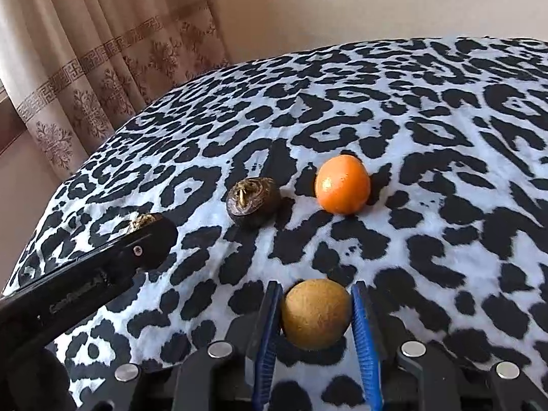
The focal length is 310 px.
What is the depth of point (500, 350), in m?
0.123
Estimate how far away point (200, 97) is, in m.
0.441
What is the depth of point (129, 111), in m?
0.704
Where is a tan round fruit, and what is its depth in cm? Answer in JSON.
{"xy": [315, 312], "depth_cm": 10.6}
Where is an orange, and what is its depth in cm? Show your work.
Location: (343, 181)
Edge pixels: (342, 155), (342, 213)
Span in the image = 213 − 155 = 58 px
Real span ≈ 3.9 cm
Depth = focal length × real span ÷ span in the image = 310 × 3.9 ÷ 58 = 20.8 cm
